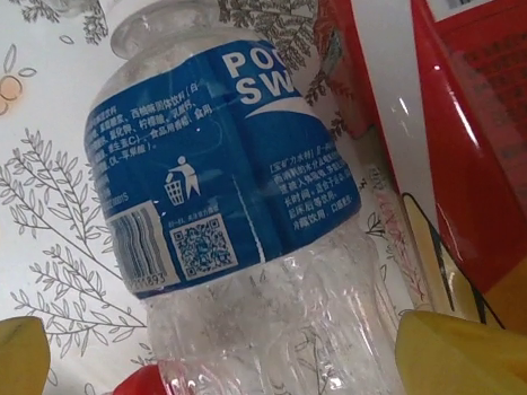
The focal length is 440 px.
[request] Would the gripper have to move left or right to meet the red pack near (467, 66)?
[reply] right
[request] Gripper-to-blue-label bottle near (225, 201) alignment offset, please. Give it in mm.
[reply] 1 mm to the right / 27 mm up
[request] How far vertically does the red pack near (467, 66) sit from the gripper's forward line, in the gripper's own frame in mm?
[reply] 54 mm up
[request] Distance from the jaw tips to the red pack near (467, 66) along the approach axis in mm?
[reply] 15 mm
